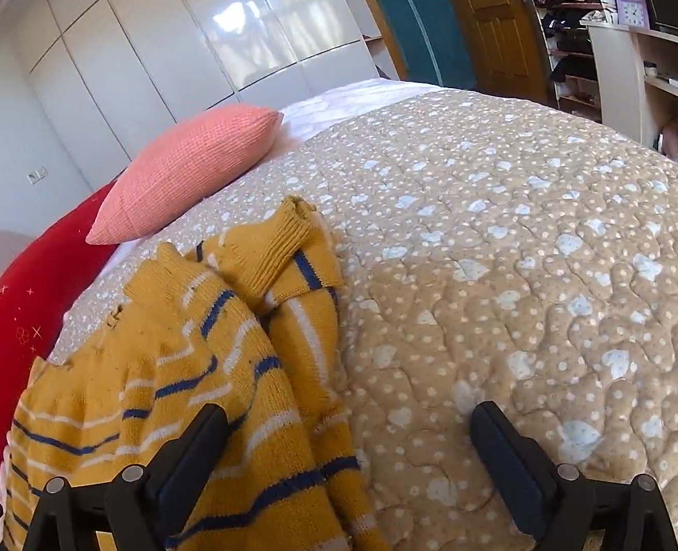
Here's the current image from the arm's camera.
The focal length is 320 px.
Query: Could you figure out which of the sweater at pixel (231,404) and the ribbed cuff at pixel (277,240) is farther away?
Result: The ribbed cuff is farther.
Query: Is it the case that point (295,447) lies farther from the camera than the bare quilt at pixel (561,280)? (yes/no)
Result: No.
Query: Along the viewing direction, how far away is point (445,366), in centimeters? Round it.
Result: That's 12cm.
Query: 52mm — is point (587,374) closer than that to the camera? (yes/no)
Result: No.
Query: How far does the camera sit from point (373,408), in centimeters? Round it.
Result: 11cm.
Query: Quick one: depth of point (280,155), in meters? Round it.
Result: About 0.50m.
